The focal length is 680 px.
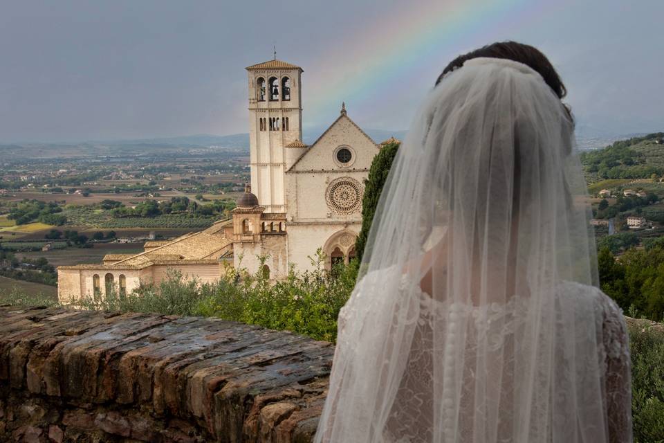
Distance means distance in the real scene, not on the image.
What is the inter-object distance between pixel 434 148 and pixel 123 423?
2288 millimetres

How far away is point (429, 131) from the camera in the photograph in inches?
60.2

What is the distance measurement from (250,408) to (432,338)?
130 cm

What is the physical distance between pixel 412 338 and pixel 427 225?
257 millimetres

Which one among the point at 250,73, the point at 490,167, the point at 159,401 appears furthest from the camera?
the point at 250,73

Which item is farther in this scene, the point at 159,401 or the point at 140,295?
the point at 140,295

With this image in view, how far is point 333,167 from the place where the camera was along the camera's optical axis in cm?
3216

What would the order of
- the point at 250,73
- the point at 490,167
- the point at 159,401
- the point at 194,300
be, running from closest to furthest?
the point at 490,167 < the point at 159,401 < the point at 194,300 < the point at 250,73

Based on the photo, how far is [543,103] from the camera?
1.48 meters

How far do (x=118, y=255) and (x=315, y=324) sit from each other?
29.0m

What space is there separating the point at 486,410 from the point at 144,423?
204 cm

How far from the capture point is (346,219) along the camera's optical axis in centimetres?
3234

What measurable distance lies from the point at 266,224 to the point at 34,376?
30.5 m

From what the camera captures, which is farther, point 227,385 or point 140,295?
point 140,295

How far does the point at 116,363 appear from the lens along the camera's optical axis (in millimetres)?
3199

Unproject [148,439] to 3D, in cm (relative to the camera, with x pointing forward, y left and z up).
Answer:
(303, 82, -97)

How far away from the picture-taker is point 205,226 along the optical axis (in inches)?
2322

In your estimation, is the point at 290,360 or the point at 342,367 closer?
the point at 342,367

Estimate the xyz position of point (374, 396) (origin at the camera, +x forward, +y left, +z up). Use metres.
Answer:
(1.55, -0.10, -0.40)

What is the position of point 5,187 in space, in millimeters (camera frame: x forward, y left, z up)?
(75562, 36058, 3709)

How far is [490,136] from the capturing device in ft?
4.77

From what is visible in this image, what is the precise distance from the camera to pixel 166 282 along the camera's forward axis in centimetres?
756

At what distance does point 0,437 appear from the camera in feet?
11.5
